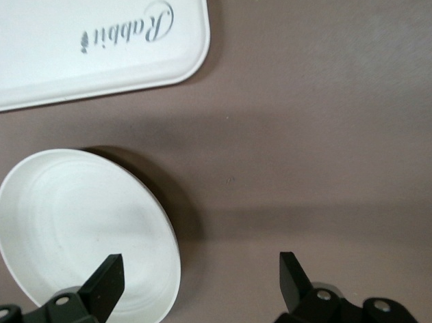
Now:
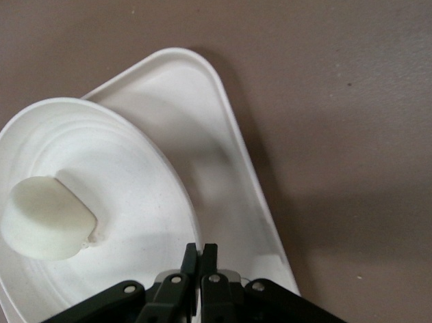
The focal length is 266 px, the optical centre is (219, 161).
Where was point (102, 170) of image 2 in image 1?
out of view
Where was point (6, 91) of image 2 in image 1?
out of view
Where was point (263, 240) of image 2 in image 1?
out of view
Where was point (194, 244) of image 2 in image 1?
on the gripper
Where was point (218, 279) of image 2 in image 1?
on the gripper
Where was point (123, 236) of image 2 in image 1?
out of view
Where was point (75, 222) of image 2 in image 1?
out of view
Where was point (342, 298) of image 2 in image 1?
[241, 19]
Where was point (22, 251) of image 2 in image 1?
out of view
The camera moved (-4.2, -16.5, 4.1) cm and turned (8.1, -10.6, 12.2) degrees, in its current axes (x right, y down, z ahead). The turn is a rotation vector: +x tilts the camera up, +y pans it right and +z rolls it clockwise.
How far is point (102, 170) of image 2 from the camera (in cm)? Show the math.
Same point in image 1: out of view, so can't triangulate
Estimated depth ≈ 18.3 cm
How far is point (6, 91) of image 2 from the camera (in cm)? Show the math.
Same point in image 1: out of view, so can't triangulate
Estimated depth ≈ 23.6 cm
